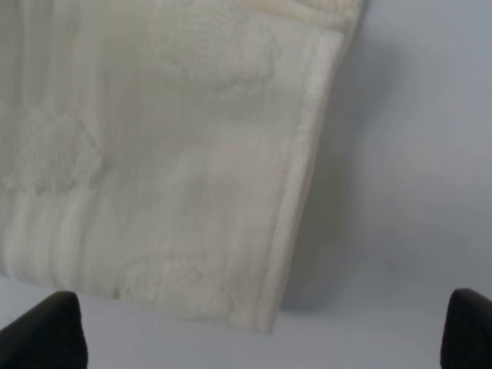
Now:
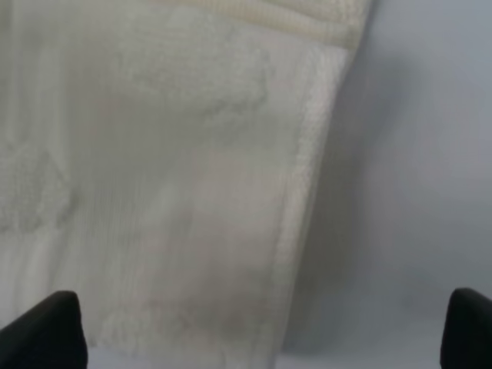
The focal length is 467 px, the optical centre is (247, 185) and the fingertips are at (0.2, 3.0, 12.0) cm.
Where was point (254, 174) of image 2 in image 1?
[261, 143]
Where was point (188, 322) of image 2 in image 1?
[201, 272]
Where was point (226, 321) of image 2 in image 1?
[234, 272]
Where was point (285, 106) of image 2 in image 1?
[289, 81]
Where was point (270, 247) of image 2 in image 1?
[274, 206]
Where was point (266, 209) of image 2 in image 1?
[271, 174]
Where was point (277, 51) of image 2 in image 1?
[283, 35]
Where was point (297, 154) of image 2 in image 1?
[298, 125]
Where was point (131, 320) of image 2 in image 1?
[151, 270]
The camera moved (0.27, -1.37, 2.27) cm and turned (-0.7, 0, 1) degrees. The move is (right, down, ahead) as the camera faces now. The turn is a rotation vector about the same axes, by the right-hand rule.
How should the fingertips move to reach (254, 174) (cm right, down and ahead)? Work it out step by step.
In image 1: (261, 143)
Lens distortion: small
Without the rotation = (261, 143) rotated by (0.7, 0, -1) degrees = (260, 137)
Shift in y = 137 - 174 = -37 px
Pixels from centre = 137 - 185 = -48 px
Depth = (focal length * move down - pixels from centre * move ahead) / shift = (467 * (-1.37) - (-48) * 2.27) / (-37) = (-639.79 - (-108.96)) / (-37) = -530.83 / (-37) = 14.3 cm
Right of the camera = (x - centre x) * depth / focal length = (254 - 247) * 14.3 / 467 = 0.2 cm
Down from the camera = (y - centre y) * depth / focal length = (174 - 185) * 14.3 / 467 = -0.3 cm
Offset = (right, down, depth) - fingertips = (0.2, -0.3, 14.3) - (0.2, 3.0, 12.0) = (0.0, -3.3, 2.3) cm
Between the fingers? no
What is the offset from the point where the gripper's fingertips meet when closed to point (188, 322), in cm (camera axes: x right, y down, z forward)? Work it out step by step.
In image 1: (201, 272)
Lens distortion: small
Without the rotation = (201, 272) rotated by (0.7, 0, -1) degrees = (203, 267)
Shift in y = 267 - 322 = -55 px
Pixels from centre = 267 - 185 = 82 px
Depth = (focal length * move down - pixels from centre * move ahead) / shift = (467 * (-1.37) - 82 * 2.27) / (-55) = (-639.79 - 186.14) / (-55) = -825.93 / (-55) = 15.0 cm
Right of the camera = (x - centre x) * depth / focal length = (188 - 247) * 15.0 / 467 = -1.9 cm
Down from the camera = (y - centre y) * depth / focal length = (322 - 185) * 15.0 / 467 = 4.4 cm
Offset = (right, down, depth) - fingertips = (-1.9, 4.4, 15.0) - (0.2, 3.0, 12.0) = (-2.1, 1.4, 3.0) cm
Between the fingers? no
